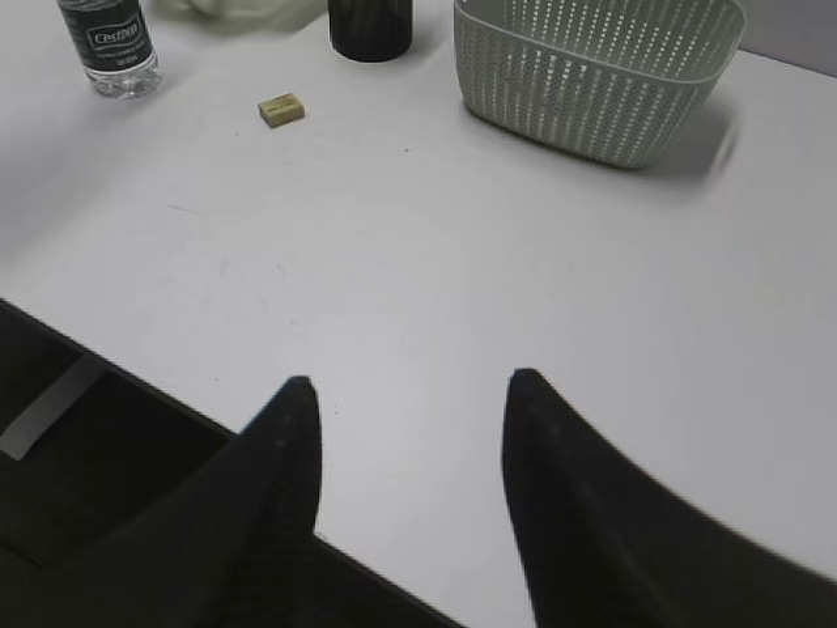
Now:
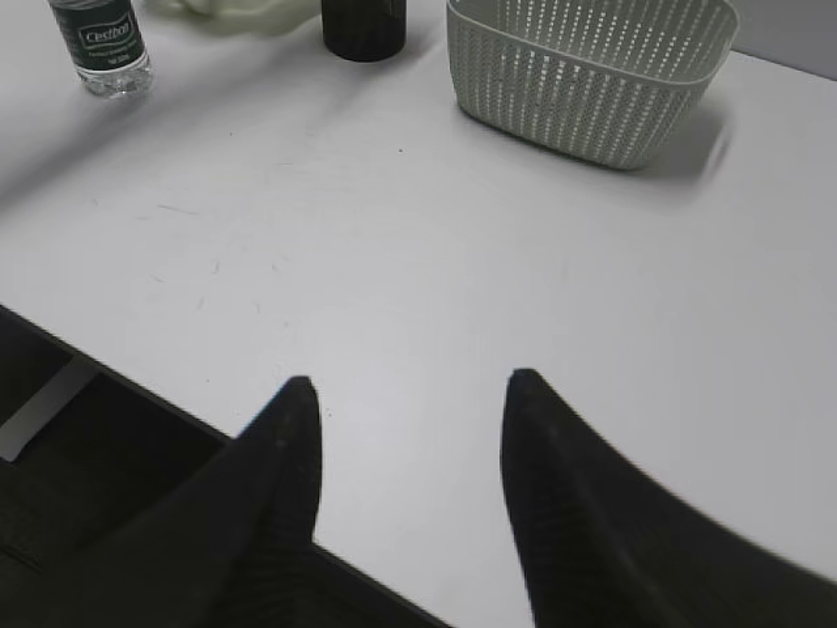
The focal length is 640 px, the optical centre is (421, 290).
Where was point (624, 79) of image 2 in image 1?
[631, 78]
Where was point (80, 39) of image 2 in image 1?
[89, 41]
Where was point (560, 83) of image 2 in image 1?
[566, 82]
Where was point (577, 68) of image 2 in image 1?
[583, 67]
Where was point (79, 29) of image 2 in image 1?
[87, 30]
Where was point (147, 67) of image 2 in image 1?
[154, 68]
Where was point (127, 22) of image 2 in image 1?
[135, 24]
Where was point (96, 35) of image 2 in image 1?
[104, 37]
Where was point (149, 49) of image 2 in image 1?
[157, 49]
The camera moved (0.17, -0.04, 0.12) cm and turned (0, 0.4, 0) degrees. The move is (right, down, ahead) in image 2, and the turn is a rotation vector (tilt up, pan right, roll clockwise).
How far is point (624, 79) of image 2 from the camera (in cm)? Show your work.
In image 1: (631, 78)
Lens distortion: small
Without the rotation = (631, 78) rotated by (0, -0.4, 0) degrees = (626, 78)
Parallax in x = 626 - 624 = 2 px, too small to triangulate
Depth by eye ≈ 44.8 cm
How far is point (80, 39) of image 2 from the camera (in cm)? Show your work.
In image 1: (89, 41)
Lens distortion: small
Without the rotation = (89, 41) rotated by (0, -0.4, 0) degrees = (83, 40)
Parallax in x = 83 - 80 = 3 px, too small to triangulate
Depth by eye ≈ 50.8 cm
